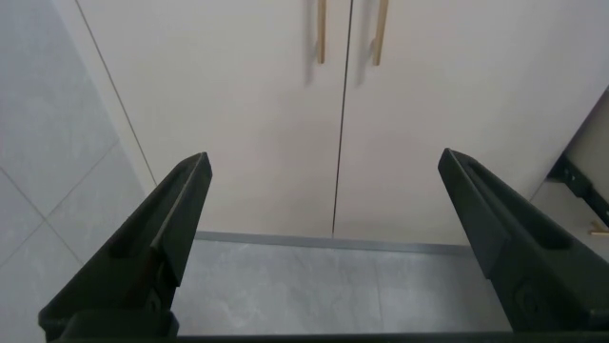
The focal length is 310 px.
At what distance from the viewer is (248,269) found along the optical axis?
31.37 inches

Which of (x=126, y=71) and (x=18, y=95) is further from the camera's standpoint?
(x=126, y=71)

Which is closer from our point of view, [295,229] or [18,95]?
[18,95]

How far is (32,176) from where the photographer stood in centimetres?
42.1

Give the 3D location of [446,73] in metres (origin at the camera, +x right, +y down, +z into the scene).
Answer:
(0.213, -0.151, 0.449)

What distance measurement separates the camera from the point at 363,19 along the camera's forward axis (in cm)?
41.1

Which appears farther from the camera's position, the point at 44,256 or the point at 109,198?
the point at 109,198

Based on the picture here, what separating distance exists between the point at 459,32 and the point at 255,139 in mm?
357

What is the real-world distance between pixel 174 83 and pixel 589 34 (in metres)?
0.60

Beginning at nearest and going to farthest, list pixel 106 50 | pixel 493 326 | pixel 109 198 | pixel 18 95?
pixel 18 95 < pixel 106 50 < pixel 109 198 < pixel 493 326

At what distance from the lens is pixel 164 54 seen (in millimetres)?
468

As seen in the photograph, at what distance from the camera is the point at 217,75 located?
1.586ft

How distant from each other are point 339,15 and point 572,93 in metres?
0.37

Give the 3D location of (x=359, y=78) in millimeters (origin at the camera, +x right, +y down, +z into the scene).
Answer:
(87, -149, 467)

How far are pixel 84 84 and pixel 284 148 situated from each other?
13.62 inches

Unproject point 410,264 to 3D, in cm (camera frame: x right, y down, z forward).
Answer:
(28.0, 22.8, 79.0)

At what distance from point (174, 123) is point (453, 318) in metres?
0.73

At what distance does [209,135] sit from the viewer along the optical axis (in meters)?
0.56

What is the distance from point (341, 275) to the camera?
77.8 cm

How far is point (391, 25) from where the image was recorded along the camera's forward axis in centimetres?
41.3

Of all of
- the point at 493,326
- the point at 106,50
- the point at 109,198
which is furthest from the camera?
the point at 493,326

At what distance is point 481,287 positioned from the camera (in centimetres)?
74.1

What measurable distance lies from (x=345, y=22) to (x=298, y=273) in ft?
1.95
